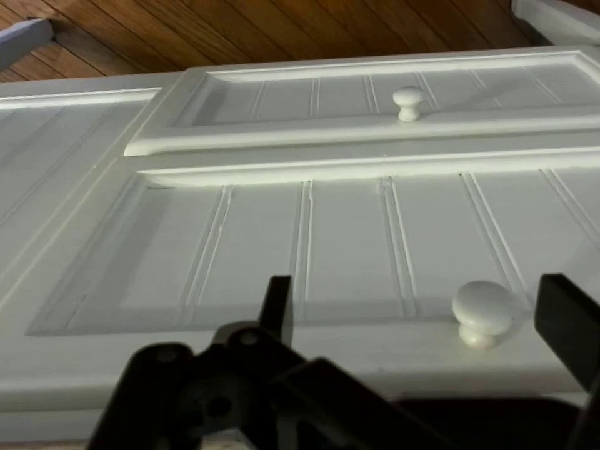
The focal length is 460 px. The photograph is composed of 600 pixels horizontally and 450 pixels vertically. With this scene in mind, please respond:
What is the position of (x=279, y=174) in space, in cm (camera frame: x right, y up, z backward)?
(-1.5, 3.8, -34.5)

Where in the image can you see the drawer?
(343, 250)

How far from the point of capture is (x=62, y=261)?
272mm

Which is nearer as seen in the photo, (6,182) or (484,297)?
(484,297)

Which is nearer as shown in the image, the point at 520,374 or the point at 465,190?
the point at 520,374

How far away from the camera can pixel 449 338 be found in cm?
19.8

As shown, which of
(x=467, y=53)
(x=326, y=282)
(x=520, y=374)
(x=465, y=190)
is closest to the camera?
(x=520, y=374)

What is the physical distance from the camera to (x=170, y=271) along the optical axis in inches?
10.56

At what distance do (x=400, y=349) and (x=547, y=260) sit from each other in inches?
4.28

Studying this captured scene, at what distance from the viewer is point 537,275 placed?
233 millimetres

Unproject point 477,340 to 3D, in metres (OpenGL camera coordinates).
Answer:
(0.075, -0.049, -0.189)

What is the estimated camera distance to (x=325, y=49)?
1021mm

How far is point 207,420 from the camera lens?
0.116 metres

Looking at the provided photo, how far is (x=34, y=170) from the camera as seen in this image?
0.427 metres

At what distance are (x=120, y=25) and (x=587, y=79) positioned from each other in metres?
0.908

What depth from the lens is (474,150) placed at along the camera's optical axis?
33.6 cm

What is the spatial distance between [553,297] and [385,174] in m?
0.203

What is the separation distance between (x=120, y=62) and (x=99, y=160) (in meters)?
0.728
